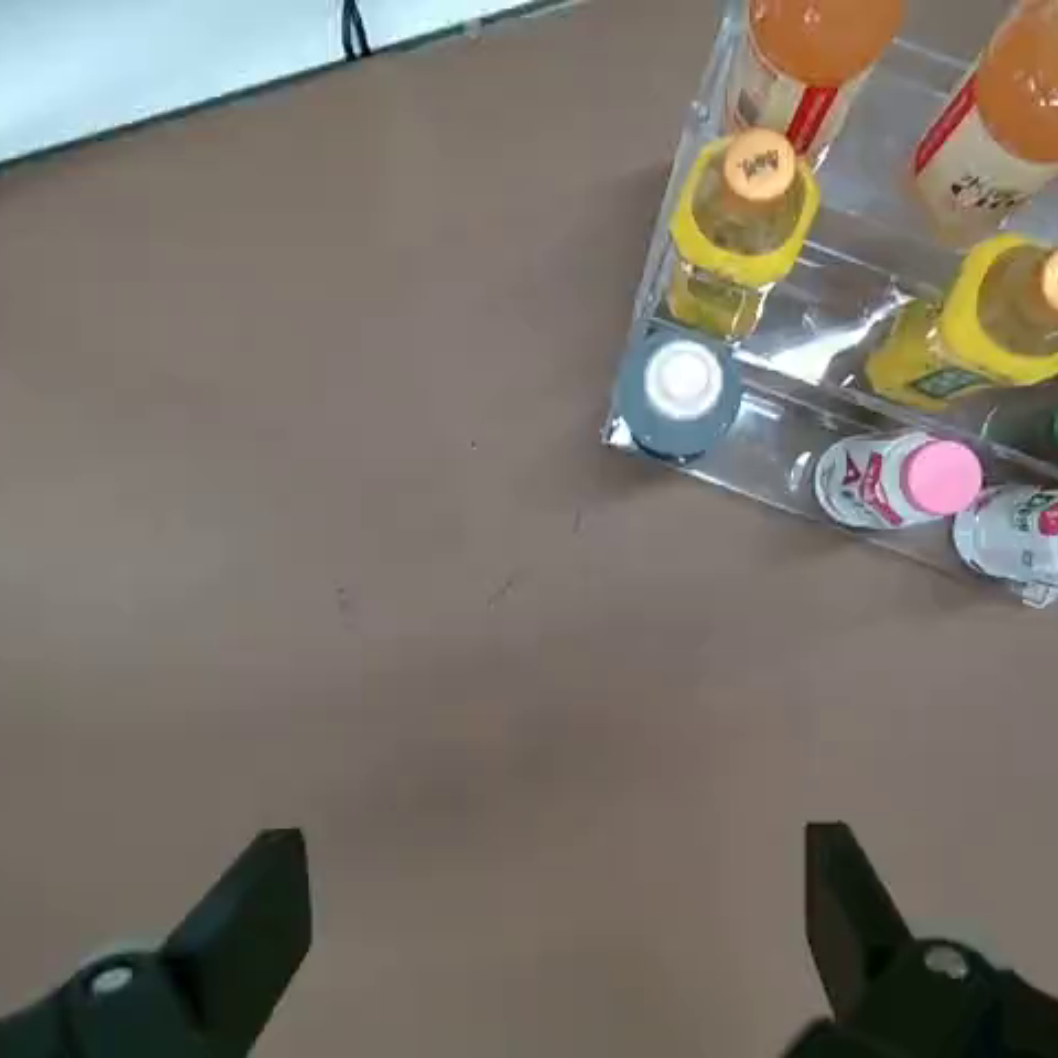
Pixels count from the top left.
(1) Give me the width of the cap at 944,468, please. A rough figure will do. Use a full sentence.
Solution: The physical width of the cap at 944,468 comes out to 4 centimeters.
(2) What depth would a depth sensor at the camera report for the cap at 944,468? A rough figure will do. Use a full sentence.
Solution: From where the picture was taken, the cap at 944,468 is about 45 centimeters away.
